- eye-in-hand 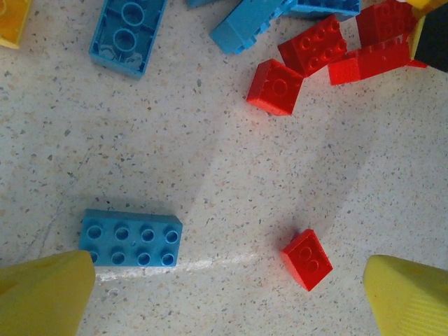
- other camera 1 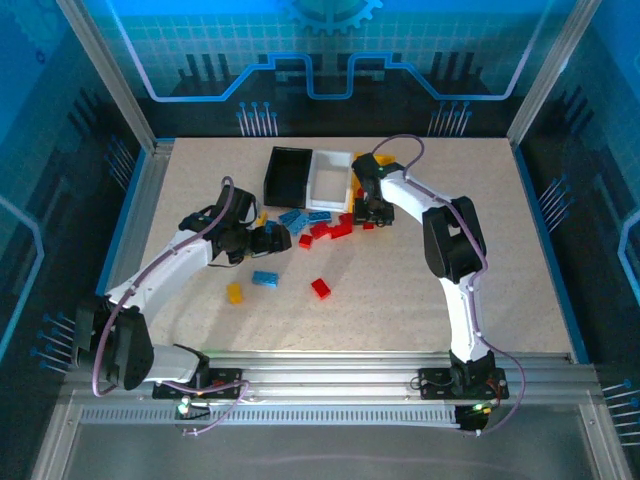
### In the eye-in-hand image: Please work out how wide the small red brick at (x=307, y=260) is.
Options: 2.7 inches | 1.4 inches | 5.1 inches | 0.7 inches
1.4 inches

